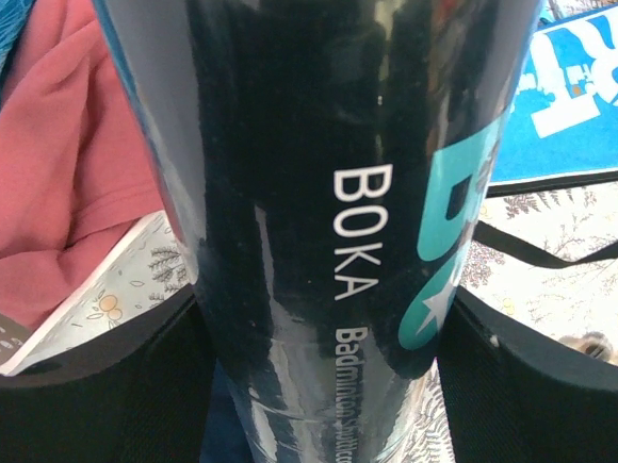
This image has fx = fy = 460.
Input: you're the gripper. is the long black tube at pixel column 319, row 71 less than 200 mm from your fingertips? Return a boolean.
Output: True
